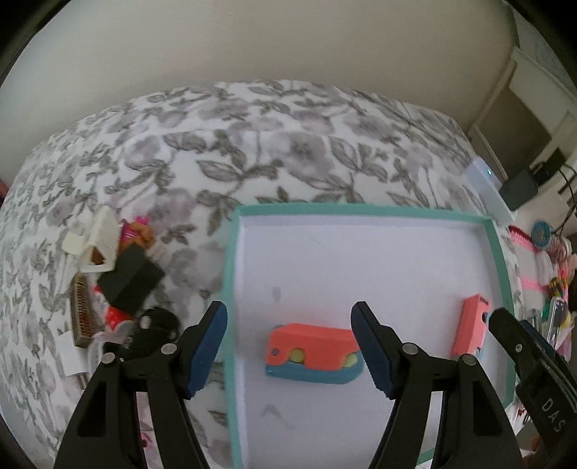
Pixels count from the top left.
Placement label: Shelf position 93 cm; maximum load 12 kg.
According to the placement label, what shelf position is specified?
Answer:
93 cm
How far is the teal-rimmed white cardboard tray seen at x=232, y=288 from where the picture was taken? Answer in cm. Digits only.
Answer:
15.5
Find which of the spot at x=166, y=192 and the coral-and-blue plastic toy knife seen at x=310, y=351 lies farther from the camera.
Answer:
spot at x=166, y=192
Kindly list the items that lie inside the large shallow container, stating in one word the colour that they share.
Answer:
Coral
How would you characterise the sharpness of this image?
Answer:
The image is somewhat soft, with limited fine detail.
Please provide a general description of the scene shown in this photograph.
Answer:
A white tray with a teal rim rests on a surface with a mottled grey and white pattern, and it holds a few coral-coloured items. A cluttered group of small objects lies to the left, and more assorted items are visible along the right edge. Dark gripper jaws extend into the view from the bottom.
